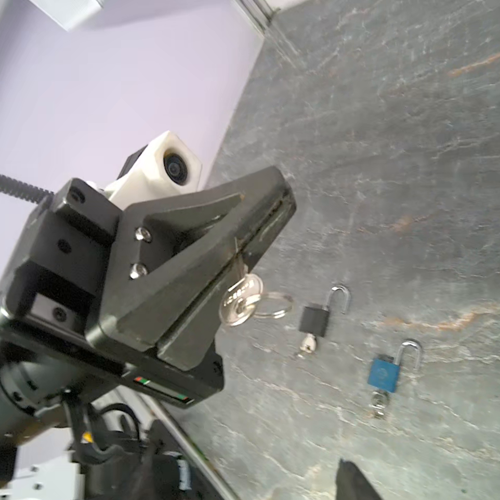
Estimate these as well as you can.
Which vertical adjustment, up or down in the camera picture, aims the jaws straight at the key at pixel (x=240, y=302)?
Up
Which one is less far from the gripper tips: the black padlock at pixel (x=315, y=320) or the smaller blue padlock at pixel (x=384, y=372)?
The smaller blue padlock
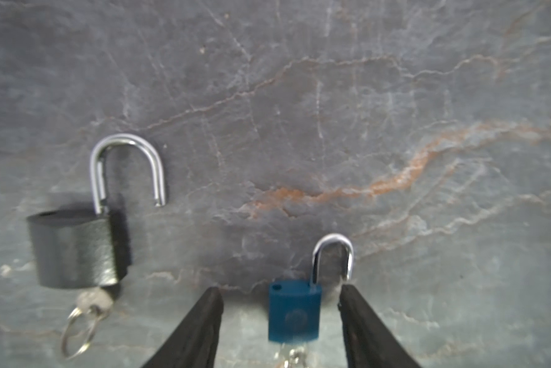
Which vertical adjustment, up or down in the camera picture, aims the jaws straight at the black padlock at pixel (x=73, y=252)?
Up
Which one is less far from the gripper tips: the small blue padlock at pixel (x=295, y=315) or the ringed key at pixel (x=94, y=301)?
The small blue padlock
